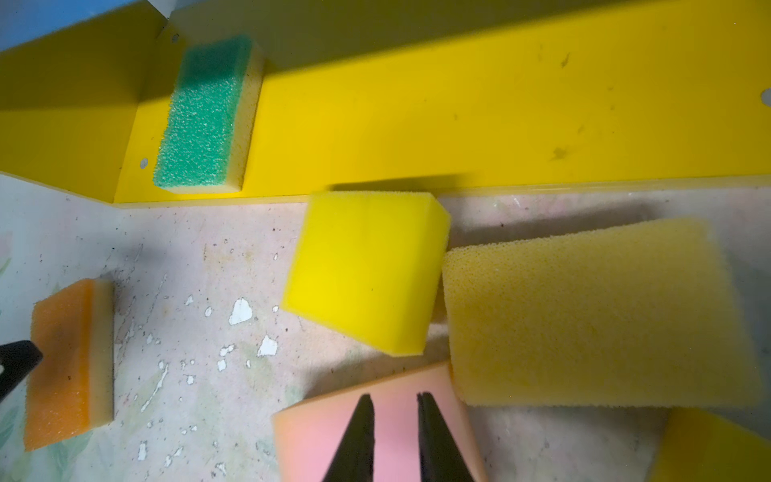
(1) If the rule is 'grab the bright yellow sponge seen at (362,283) unless it is farther from the camera than the green sponge seen at (207,136)', should the bright yellow sponge seen at (362,283) be grabbed?
A: yes
B: no
Solution: A
(2) If the green sponge seen at (207,136) were nudged away from the picture's centre line, which way would it travel, right or left?
A: right
B: left
Solution: B
(3) Which way, left or right, should you tell someone standing in front of the camera and facing it to turn so the green sponge seen at (207,136) is straight ahead?
A: left
B: right
Solution: B
(4) Reading the picture upward from its lower edge, which comes last, the green sponge seen at (207,136) or the bright yellow sponge seen at (362,283)?
A: the bright yellow sponge
B: the green sponge
Solution: B
(5) When painting this scene from back to front, would the green sponge seen at (207,136) be painted after the bright yellow sponge seen at (362,283)?
A: yes
B: no
Solution: B
